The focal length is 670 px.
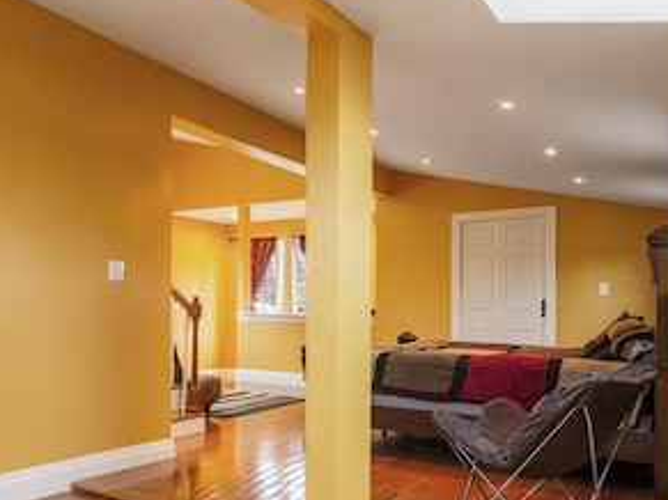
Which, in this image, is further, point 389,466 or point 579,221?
point 579,221

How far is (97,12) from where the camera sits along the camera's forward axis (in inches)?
145

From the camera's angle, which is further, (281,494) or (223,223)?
(223,223)

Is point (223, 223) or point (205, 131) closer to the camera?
point (205, 131)

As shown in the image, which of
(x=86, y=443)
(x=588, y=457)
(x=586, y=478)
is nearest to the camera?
(x=588, y=457)

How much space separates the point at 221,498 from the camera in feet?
11.5

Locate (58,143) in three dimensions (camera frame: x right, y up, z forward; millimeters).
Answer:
(-1601, 618, 3746)

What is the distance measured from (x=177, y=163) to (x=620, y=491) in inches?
248

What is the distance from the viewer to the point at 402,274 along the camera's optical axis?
26.9 feet

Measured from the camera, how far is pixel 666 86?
135 inches

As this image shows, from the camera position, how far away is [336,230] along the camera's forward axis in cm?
287

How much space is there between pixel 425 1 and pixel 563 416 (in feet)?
5.89

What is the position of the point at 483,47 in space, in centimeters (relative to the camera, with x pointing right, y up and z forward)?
(61, 87, 318)

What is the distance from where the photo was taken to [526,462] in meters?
3.17

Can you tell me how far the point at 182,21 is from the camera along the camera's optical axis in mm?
3681

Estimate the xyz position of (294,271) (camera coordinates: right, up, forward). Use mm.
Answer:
(-593, -324, 9427)

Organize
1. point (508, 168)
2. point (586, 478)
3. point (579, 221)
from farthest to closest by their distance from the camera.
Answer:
1. point (579, 221)
2. point (508, 168)
3. point (586, 478)

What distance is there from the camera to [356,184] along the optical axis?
9.94 ft

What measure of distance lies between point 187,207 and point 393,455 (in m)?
4.80

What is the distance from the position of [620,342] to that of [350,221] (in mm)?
2639

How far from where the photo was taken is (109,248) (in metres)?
4.07

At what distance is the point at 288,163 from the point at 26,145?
2.81 m

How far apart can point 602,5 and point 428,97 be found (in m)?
1.49
